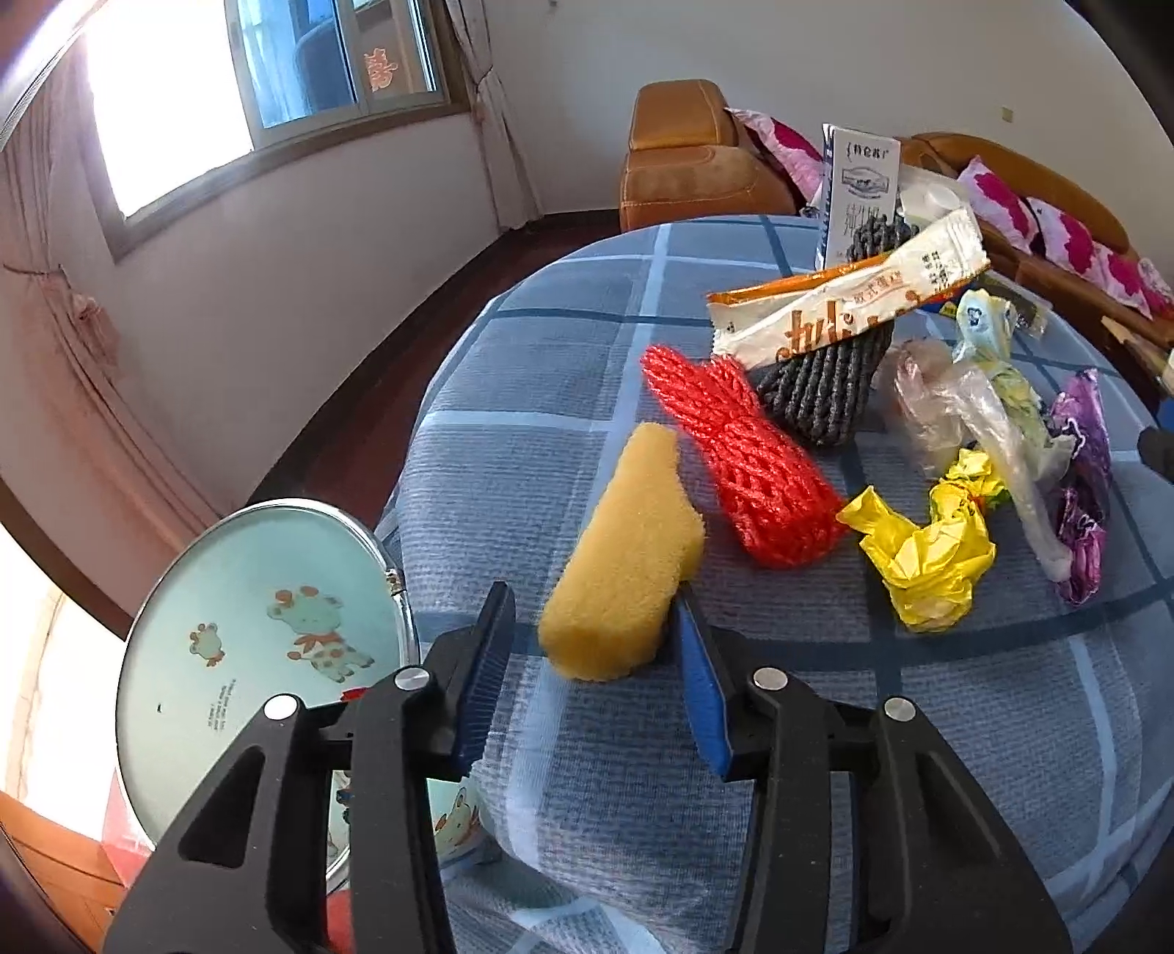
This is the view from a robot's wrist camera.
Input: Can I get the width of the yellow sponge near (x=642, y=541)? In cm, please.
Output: Around 2.9 centimeters.
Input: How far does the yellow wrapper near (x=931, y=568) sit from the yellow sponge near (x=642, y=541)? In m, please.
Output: Around 0.086 meters.
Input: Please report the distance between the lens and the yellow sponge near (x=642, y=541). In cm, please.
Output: Around 12.0 centimeters.
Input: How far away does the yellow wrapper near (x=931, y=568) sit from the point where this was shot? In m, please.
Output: Around 0.100 meters.
